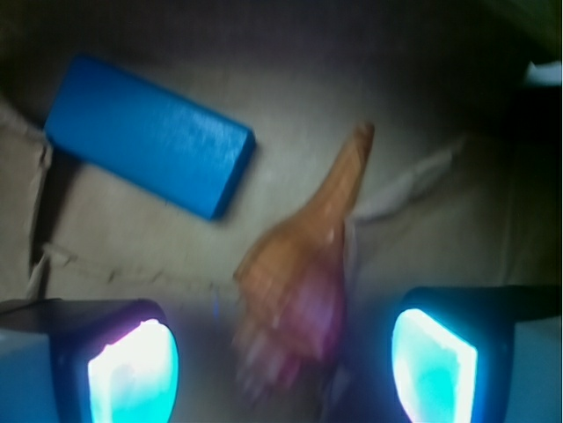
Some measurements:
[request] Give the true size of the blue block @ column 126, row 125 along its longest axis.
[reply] 6.4 centimeters
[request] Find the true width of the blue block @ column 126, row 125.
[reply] 2.9 centimeters
